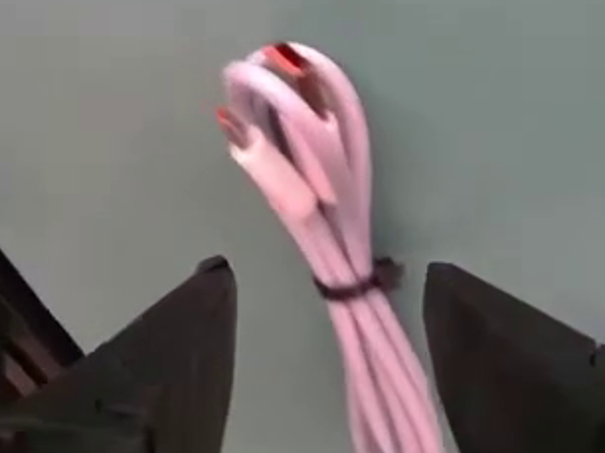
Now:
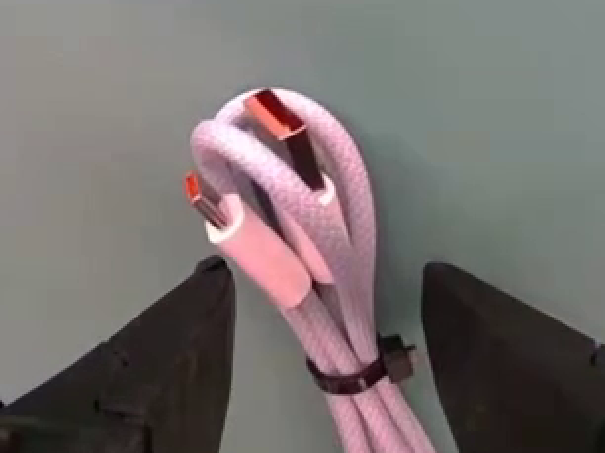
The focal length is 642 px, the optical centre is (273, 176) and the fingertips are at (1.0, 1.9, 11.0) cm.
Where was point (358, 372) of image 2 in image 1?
[355, 284]
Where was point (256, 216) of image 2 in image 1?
[271, 146]
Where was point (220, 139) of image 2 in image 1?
[245, 73]
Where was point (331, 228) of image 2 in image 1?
[333, 151]
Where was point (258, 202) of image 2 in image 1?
[273, 134]
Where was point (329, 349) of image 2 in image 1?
[330, 261]
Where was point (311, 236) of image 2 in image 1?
[316, 155]
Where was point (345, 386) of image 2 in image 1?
[342, 293]
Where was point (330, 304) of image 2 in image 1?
[332, 222]
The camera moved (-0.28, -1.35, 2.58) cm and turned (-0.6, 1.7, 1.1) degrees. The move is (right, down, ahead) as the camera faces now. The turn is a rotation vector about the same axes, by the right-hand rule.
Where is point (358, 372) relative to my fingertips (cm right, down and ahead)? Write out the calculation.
Match in image 1: (355, 284)
Lens distortion: small
Corrected for the turn = (355, 284) rotated by (0.6, -1.7, -1.1) degrees = (338, 275)
Shift in y = 275 - 372 = -97 px
Pixels from centre = 275 - 176 = 99 px
Depth = (focal length * move down - pixels from centre * move ahead) / shift = (642 * (-1.35) - 99 * 2.58) / (-97) = (-866.7 - 255.42) / (-97) = -1122.12 / (-97) = 11.6 cm
Right of the camera = (x - centre x) * depth / focal length = (358 - 273) * 11.6 / 642 = 1.5 cm
Down from the camera = (y - centre y) * depth / focal length = (372 - 176) * 11.6 / 642 = 3.5 cm
Offset = (right, down, depth) - fingertips = (1.5, 3.5, 11.6) - (1.0, 1.9, 11.0) = (0.5, 1.6, 0.6) cm
Between the fingers? maybe
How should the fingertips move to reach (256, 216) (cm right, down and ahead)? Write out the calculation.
Match in image 1: (271, 146)
Lens distortion: small
Corrected for the turn = (271, 146) rotated by (0.6, -1.7, -1.1) degrees = (251, 139)
Shift in y = 139 - 216 = -77 px
Pixels from centre = 139 - 176 = -37 px
Depth = (focal length * move down - pixels from centre * move ahead) / shift = (642 * (-1.35) - (-37) * 2.58) / (-77) = (-866.7 - (-95.46)) / (-77) = -771.24 / (-77) = 10.0 cm
Right of the camera = (x - centre x) * depth / focal length = (256 - 273) * 10.0 / 642 = -0.3 cm
Down from the camera = (y - centre y) * depth / focal length = (216 - 176) * 10.0 / 642 = 0.6 cm
Offset = (right, down, depth) - fingertips = (-0.3, 0.6, 10.0) - (1.0, 1.9, 11.0) = (-1.3, -1.3, -1.0) cm
Between the fingers? maybe
